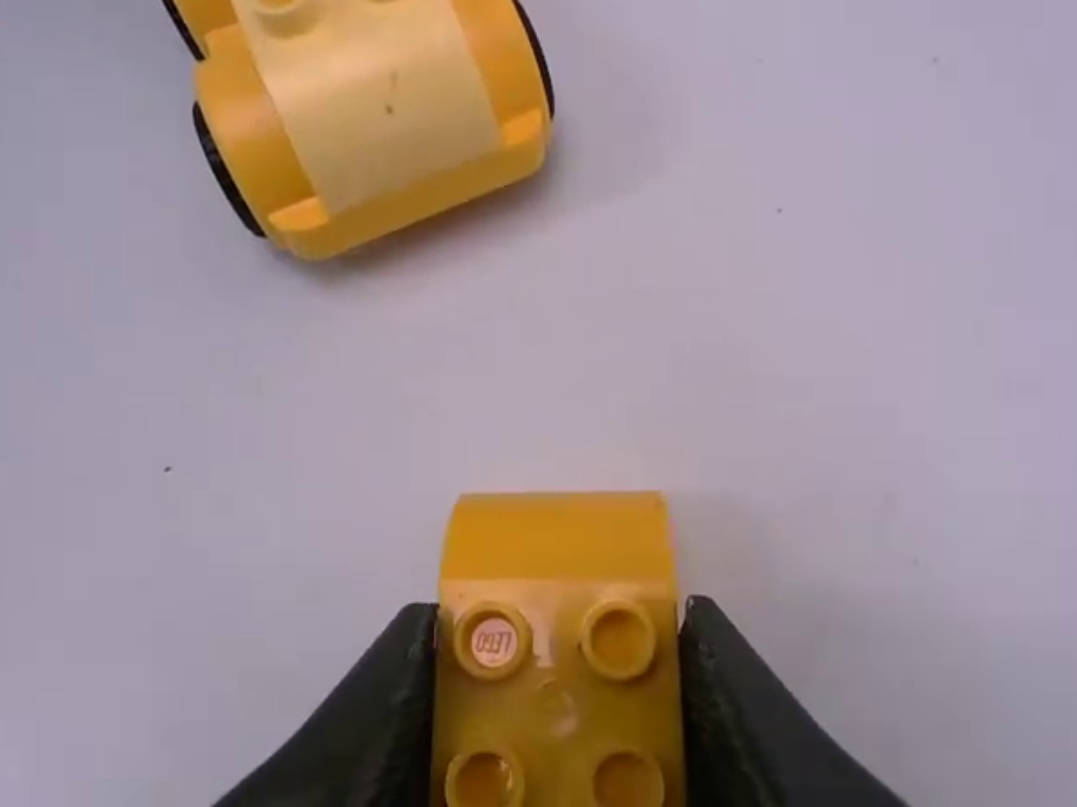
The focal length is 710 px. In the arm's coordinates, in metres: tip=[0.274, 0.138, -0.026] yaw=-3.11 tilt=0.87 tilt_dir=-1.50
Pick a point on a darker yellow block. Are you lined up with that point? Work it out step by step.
Darker yellow block: pixel (555, 546)
Spot straight below the gripper: (562, 642)
Error right in the image: about -0.001 m
Error up in the image: about 0.010 m
Image right, in the arm's axes = (cos(yaw), sin(yaw)) = (cos(-3.11), sin(-3.11)) = (-1.000, -0.032)
Image up, in the arm's axes = (-sin(yaw), cos(yaw)) = (0.032, -1.000)
Move = error right * image right + error up * image up = -0.001 * (-1.000, -0.032) + 0.010 * (0.032, -1.000) = (0.001, -0.010) m
New position = tip + move = (0.274, 0.138) + (0.001, -0.010) = (0.275, 0.128) m
Length of the move = sqrt(0.001^2 + (-0.010)^2) = 0.010 m
Lined up (within 0.02 m)? 0.010 < 0.02, so yes
